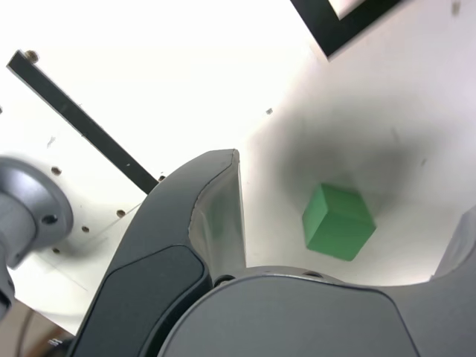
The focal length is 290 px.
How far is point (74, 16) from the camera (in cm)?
19.9
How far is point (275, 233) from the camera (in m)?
0.275
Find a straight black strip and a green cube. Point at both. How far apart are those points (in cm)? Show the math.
Straight black strip: at (18, 65), depth ≈ 22.1 cm
Green cube: at (338, 222), depth ≈ 21.4 cm
Difference in the image plane ≈ 27.0 cm
Depth difference = 22.1 − 21.4 = 0.7 cm
Distance = √(difference in the image plane² + depth difference²) = √(27.0² + 0.7²) = 27.0 cm
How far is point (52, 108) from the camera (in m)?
0.236
